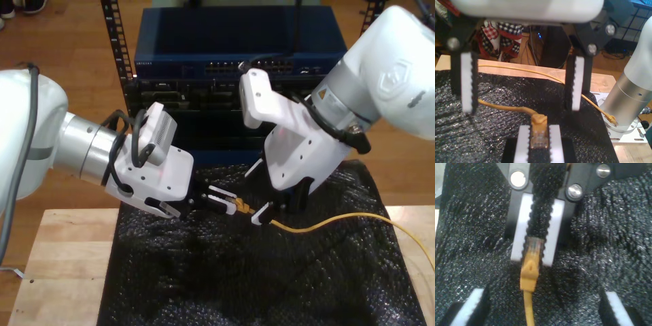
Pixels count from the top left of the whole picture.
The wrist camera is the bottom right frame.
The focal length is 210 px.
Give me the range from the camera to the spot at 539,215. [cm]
37.3 cm
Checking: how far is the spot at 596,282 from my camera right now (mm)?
354 mm
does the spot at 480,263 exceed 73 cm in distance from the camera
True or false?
false
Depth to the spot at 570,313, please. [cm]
34.9 cm
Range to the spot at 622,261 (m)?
0.355 m
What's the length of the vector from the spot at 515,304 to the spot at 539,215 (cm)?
16.0 cm
